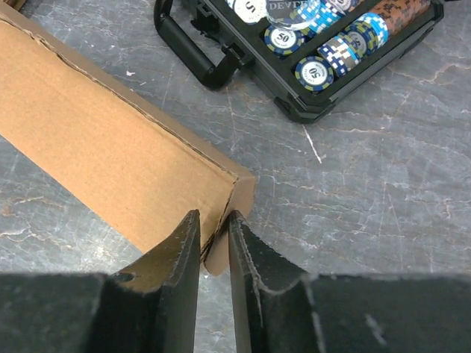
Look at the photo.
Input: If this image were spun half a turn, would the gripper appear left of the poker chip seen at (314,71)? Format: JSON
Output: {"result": "no"}
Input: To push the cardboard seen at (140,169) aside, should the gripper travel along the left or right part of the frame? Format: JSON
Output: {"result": "left"}
